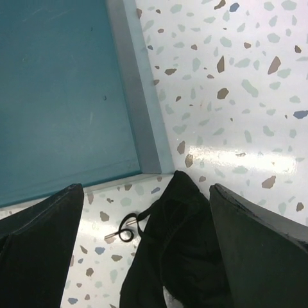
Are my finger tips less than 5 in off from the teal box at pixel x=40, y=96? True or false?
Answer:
false
